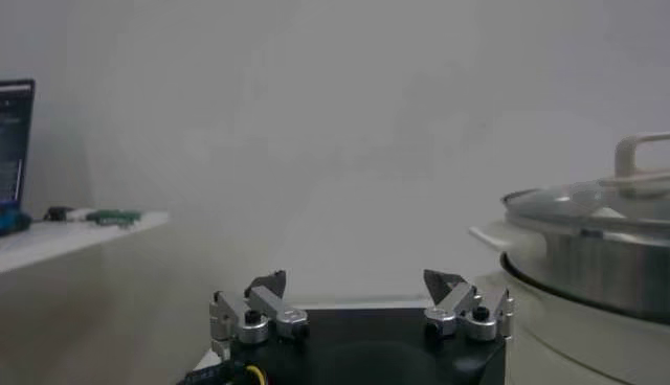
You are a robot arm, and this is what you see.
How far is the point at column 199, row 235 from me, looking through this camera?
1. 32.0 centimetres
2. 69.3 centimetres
2.
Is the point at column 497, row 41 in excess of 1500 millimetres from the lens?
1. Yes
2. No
2.
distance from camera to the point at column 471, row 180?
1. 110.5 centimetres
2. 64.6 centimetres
2.
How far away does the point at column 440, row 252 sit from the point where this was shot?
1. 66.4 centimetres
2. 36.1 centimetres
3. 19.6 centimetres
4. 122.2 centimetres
1.
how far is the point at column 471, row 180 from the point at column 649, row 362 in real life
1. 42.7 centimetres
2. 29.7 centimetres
1.
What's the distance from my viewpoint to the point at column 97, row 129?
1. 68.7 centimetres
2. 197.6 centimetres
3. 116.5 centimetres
1.
